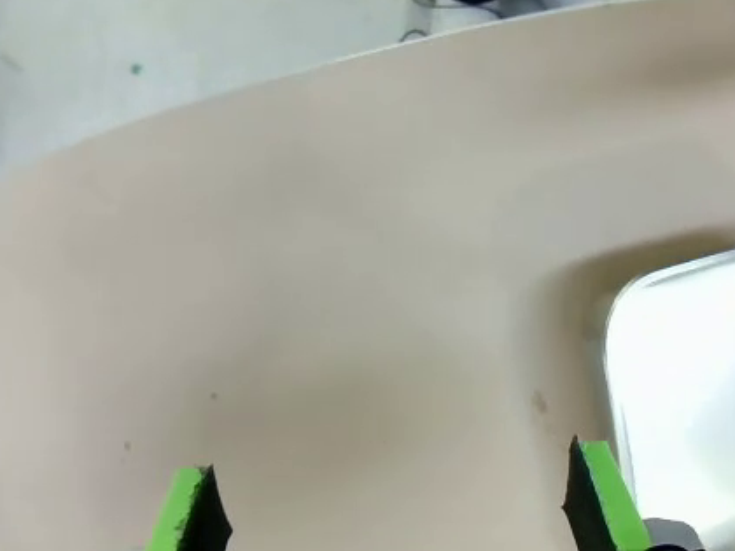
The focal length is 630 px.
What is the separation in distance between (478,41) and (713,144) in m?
0.124

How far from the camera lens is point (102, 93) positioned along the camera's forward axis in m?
1.194

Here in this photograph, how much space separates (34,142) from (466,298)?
48.27 inches

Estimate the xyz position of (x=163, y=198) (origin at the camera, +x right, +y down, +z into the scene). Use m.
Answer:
(-0.092, -0.035, 0.275)

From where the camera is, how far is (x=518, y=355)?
0.274m

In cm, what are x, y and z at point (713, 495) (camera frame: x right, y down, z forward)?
(17.4, 11.1, 27.4)

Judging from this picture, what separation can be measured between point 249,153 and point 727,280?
0.760ft

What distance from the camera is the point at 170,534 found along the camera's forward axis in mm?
109

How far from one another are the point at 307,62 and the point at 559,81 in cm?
98.3

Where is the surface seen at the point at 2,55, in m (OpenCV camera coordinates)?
(-0.815, -0.493, 1.198)

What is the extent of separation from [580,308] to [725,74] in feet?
0.468

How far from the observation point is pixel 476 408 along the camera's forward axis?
0.275 m

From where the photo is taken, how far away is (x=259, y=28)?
3.889ft

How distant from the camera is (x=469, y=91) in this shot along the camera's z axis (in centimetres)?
27.3

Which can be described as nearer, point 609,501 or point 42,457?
point 609,501

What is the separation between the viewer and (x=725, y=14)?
271 millimetres

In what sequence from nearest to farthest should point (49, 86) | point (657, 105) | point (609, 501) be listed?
point (609, 501)
point (657, 105)
point (49, 86)

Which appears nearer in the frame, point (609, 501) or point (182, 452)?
point (609, 501)

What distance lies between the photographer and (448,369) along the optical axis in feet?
0.900

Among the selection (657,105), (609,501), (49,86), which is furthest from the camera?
(49,86)

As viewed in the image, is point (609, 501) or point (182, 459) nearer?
point (609, 501)

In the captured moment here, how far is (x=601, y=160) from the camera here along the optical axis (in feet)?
0.895

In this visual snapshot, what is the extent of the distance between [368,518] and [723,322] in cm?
19.2
